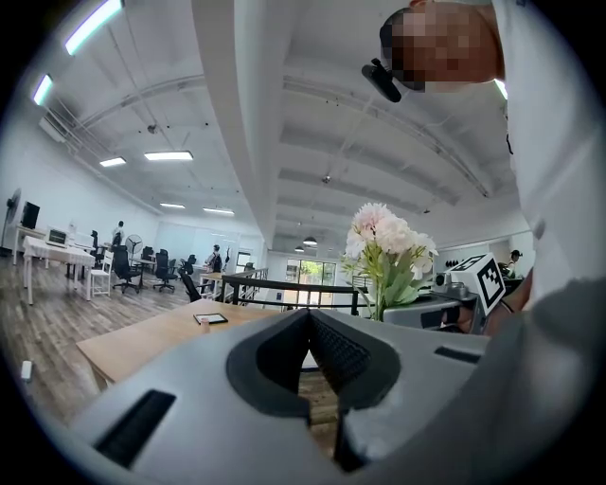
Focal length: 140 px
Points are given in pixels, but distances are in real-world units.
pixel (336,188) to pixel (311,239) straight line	1.9 m
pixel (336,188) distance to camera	4.0 m
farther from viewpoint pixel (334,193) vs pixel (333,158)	Pixel (334,193)
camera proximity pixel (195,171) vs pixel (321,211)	Pixel (195,171)
